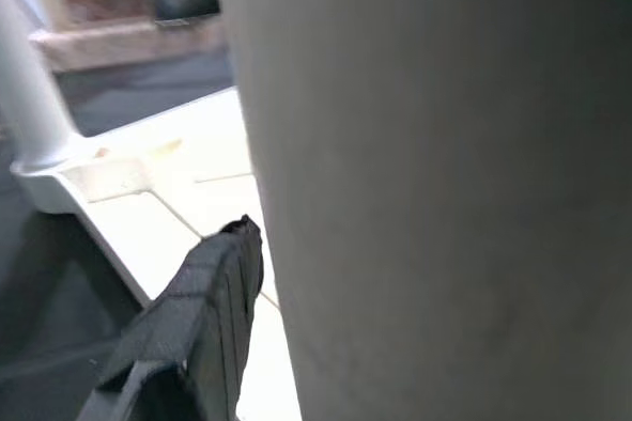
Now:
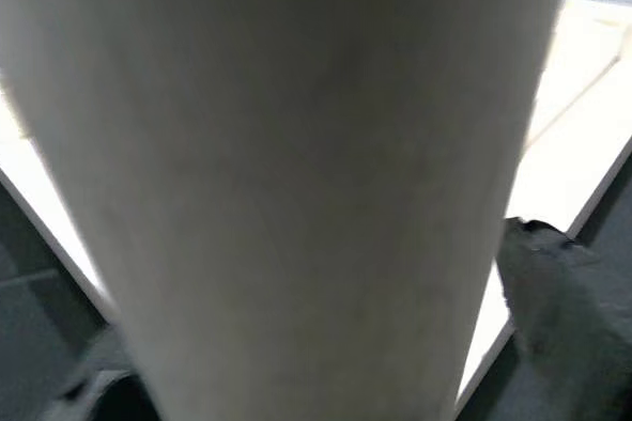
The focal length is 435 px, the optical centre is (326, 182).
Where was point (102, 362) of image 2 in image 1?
on the gripper
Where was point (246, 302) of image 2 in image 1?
out of view
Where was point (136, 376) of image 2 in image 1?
on the gripper
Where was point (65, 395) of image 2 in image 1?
on the gripper
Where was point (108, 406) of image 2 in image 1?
on the gripper
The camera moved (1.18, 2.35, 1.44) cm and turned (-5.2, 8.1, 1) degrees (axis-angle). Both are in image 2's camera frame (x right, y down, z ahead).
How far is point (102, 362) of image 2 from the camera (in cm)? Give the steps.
Same point in image 1: it moves with the camera, so can't triangulate
Depth by eye ~ 6.4 cm
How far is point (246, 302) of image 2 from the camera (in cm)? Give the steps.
Same point in image 1: out of view, so can't triangulate
Depth by eye ~ 5.4 cm
